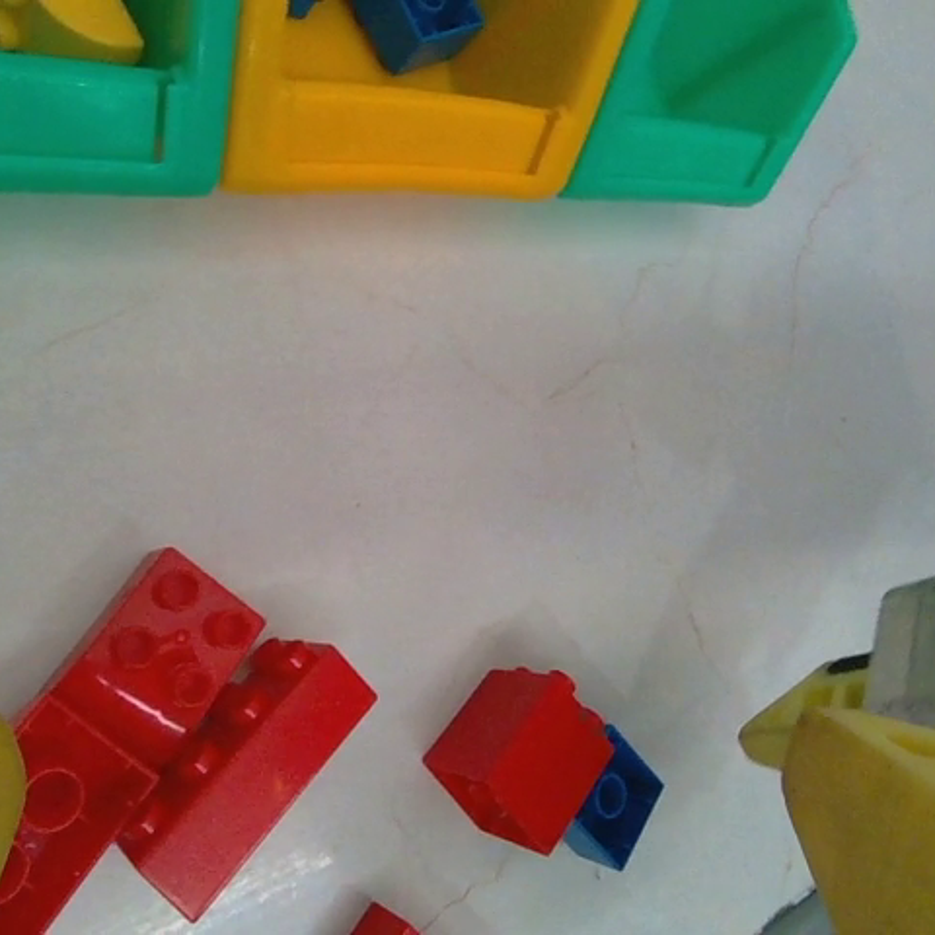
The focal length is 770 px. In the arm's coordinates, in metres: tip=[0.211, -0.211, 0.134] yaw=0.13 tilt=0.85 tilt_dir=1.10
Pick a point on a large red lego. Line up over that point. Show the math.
Large red lego: pixel (519, 758)
Spot straight below the gripper: (170, 701)
Error right in the picture ≈ 0.093 m
Error up in the picture ≈ -0.019 m
Picture right, in the arm's axes = (cos(yaw), sin(yaw)) = (cos(0.13), sin(0.13)) = (0.992, 0.130)
Picture up, in the arm's axes = (-sin(yaw), cos(yaw)) = (-0.130, 0.992)
Move = error right × picture right + error up × picture up = 0.093 × (0.992, 0.130) + (-0.019) × (-0.130, 0.992) = (0.095, -0.007) m
New position = tip + move = (0.211, -0.211) + (0.095, -0.007) = (0.306, -0.218) m
Length of the move = √(0.095² + (-0.007)²) = 0.095 m
Lined up to begin with (within 0.02 m)? 0.095 ≥ 0.02, so no
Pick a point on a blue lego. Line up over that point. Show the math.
Blue lego: pixel (610, 822)
Spot straight below the gripper: (170, 701)
Error right in the picture ≈ 0.138 m
Error up in the picture ≈ -0.043 m
Picture right, in the arm's axes = (cos(yaw), sin(yaw)) = (cos(0.13), sin(0.13)) = (0.992, 0.130)
Picture up, in the arm's axes = (-sin(yaw), cos(yaw)) = (-0.130, 0.992)
Move = error right × picture right + error up × picture up = 0.138 × (0.992, 0.130) + (-0.043) × (-0.130, 0.992) = (0.142, -0.025) m
New position = tip + move = (0.211, -0.211) + (0.142, -0.025) = (0.353, -0.236) m
Length of the move = √(0.142² + (-0.025)²) = 0.144 m
Lined up to begin with (within 0.02 m)? 0.144 ≥ 0.02, so no
